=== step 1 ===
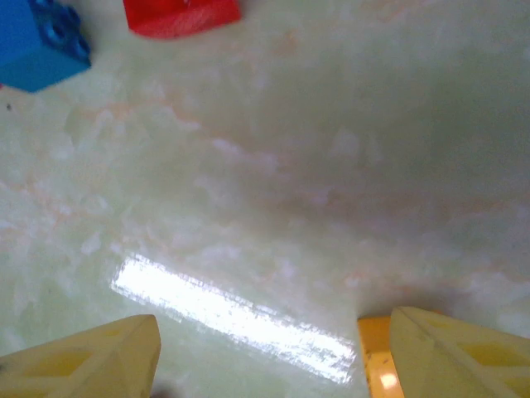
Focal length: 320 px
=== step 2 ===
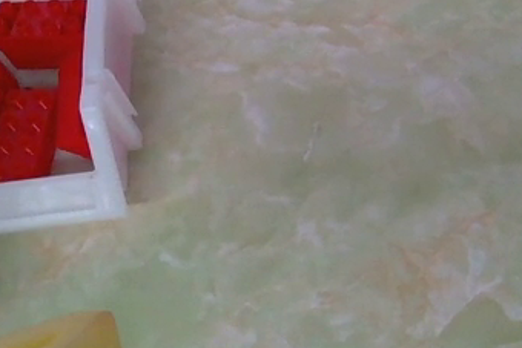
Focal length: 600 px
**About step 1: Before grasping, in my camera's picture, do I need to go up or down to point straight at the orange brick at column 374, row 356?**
Down.

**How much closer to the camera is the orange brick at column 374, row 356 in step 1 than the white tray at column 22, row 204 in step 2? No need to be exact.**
0.19 metres.

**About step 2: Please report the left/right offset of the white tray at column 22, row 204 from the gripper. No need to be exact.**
0.16 metres left.

